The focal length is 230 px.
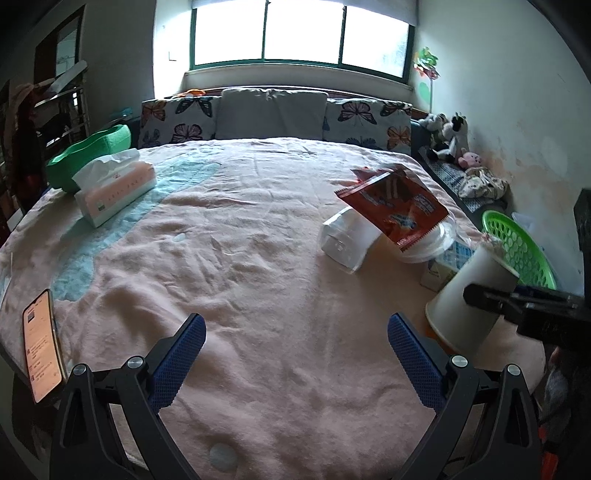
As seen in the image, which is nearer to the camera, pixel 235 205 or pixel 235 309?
pixel 235 309

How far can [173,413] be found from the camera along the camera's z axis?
4.77 inches

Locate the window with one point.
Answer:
(301, 31)

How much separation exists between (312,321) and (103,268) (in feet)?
0.880

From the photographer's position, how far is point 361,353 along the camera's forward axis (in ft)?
0.574

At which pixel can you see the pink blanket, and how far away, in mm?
(258, 295), 213 mm

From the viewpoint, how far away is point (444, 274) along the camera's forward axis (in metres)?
0.208

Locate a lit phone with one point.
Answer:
(40, 350)

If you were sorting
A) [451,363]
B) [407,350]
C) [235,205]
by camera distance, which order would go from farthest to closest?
[235,205], [407,350], [451,363]

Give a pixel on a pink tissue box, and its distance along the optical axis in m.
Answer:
(116, 184), 0.292 m

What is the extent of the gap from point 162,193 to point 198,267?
22.0 cm

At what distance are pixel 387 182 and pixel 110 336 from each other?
345 millimetres

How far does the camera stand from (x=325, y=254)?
10.23 inches

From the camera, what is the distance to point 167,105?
92.9cm

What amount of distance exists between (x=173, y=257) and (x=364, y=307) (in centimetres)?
21.8

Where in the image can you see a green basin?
(88, 157)

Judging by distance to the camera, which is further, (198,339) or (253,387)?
(253,387)

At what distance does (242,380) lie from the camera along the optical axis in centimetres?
15.1

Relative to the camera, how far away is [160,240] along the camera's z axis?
26.4 centimetres

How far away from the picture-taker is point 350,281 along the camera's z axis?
0.233m

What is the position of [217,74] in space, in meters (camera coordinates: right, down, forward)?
(-0.669, -1.519, 1.434)

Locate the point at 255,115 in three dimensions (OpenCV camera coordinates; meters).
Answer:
(-0.206, -0.716, 1.037)
